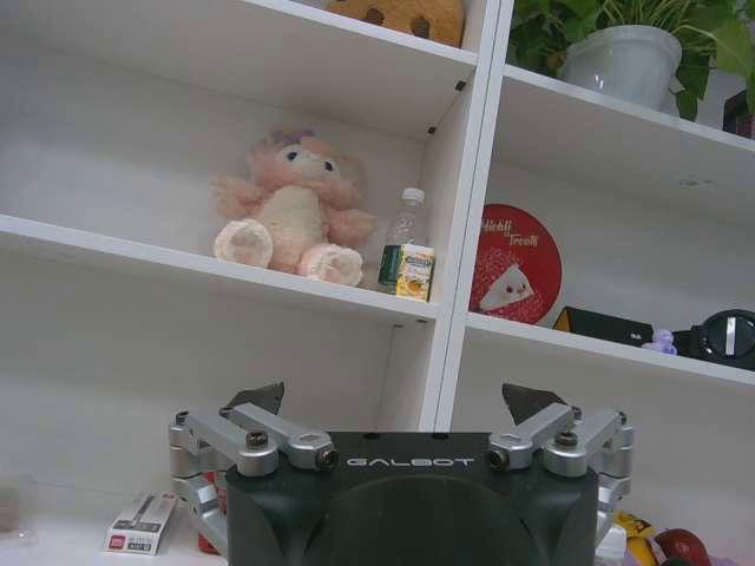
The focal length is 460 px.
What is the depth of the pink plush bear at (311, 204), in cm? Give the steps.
Real size ≈ 23.8 cm
Opposite edges: (213, 184), (373, 218)
Apparent size = √((373 - 213)² + (218 - 184)²) = 164 px
Distance = focal length × real size / apparent size = 460 × 23.8 / 164 = 66.8 cm
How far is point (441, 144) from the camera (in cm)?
72.7
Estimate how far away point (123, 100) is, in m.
0.763
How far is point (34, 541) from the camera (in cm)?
50.8
